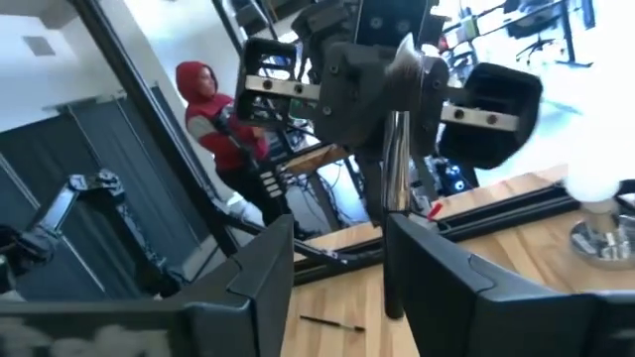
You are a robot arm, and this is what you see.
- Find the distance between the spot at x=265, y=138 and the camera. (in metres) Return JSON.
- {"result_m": 1.941}
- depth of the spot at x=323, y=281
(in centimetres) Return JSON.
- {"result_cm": 73.0}
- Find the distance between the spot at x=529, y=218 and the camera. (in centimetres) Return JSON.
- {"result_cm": 61.1}
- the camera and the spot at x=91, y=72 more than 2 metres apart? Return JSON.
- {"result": true}
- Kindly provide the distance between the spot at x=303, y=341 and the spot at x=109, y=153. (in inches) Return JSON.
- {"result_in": 114.8}
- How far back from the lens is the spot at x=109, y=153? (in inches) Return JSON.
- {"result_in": 111.5}
